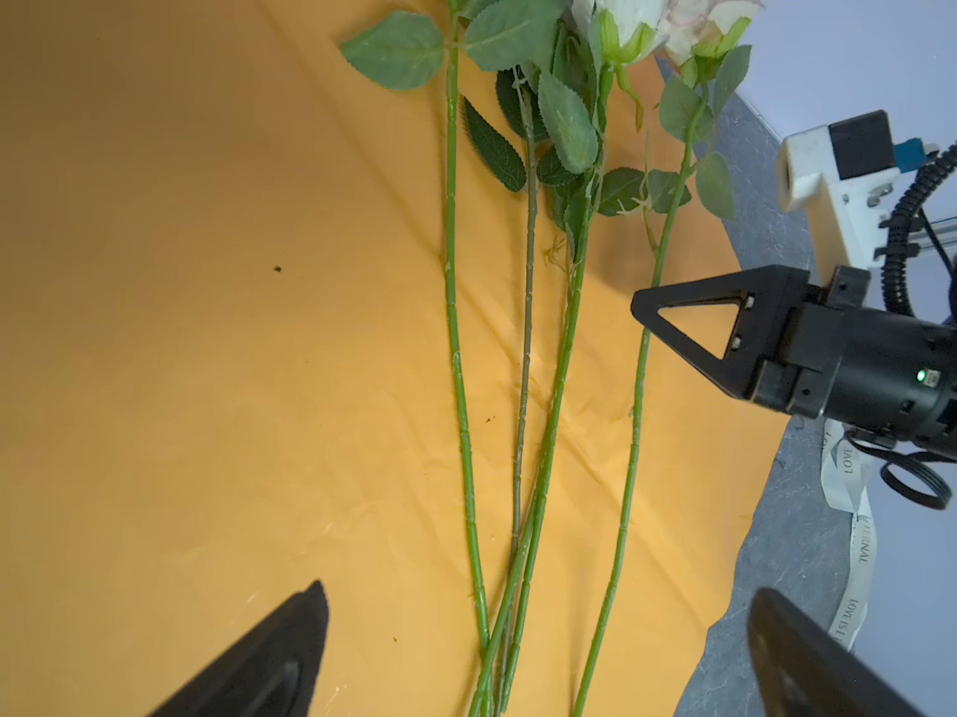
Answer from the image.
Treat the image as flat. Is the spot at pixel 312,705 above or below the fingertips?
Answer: below
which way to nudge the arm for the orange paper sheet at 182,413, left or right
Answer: left
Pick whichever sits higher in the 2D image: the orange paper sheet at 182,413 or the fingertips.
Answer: the orange paper sheet at 182,413
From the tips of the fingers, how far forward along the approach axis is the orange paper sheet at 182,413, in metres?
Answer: 0.090
